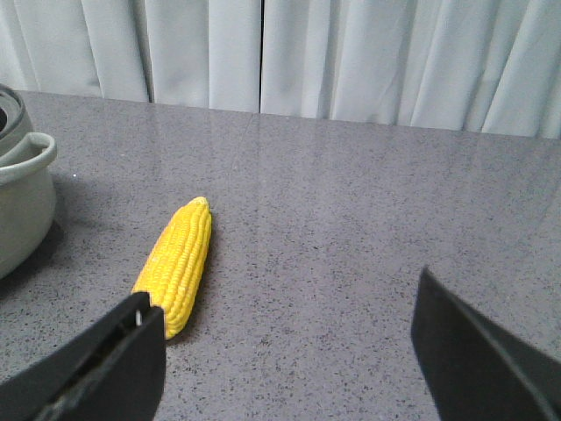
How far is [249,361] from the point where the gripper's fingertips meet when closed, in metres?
0.250

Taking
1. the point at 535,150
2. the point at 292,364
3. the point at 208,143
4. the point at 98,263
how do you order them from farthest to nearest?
the point at 535,150, the point at 208,143, the point at 98,263, the point at 292,364

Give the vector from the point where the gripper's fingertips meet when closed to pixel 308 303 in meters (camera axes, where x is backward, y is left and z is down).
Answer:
(-0.284, -0.026, 0.064)

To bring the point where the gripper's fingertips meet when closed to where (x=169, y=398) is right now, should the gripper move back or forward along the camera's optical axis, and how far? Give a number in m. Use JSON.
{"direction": "forward", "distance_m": 0.200}

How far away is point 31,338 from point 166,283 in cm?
11.8

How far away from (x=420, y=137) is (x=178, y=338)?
53.7cm

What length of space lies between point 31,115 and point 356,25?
1.770 ft

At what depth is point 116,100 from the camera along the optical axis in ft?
2.574

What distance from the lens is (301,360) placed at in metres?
0.349

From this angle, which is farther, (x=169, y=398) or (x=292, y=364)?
(x=292, y=364)

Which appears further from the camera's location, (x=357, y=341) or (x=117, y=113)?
(x=117, y=113)

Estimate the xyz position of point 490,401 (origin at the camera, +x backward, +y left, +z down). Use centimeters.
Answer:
(-7.7, -3.8, 3.6)

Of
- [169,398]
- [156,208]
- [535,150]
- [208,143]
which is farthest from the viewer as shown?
[535,150]

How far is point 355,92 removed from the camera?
0.739 metres

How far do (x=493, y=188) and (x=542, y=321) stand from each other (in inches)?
9.63

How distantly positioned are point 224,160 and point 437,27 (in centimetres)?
38.3

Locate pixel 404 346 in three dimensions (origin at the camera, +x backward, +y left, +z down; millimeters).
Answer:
(-367, -107, 123)

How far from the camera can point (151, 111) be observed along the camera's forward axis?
2.469 feet

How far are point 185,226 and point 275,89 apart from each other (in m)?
0.411

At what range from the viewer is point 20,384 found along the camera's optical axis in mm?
73

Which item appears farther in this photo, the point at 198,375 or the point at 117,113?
the point at 117,113

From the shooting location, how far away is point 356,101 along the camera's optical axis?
0.748 m

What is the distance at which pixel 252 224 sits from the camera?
19.58 inches

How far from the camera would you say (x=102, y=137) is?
659 mm

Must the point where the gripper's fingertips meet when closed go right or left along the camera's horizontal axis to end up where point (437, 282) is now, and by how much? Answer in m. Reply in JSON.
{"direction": "right", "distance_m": 0.037}

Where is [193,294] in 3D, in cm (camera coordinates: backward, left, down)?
(-36.3, 7.1, 7.9)

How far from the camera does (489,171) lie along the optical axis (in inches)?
25.20
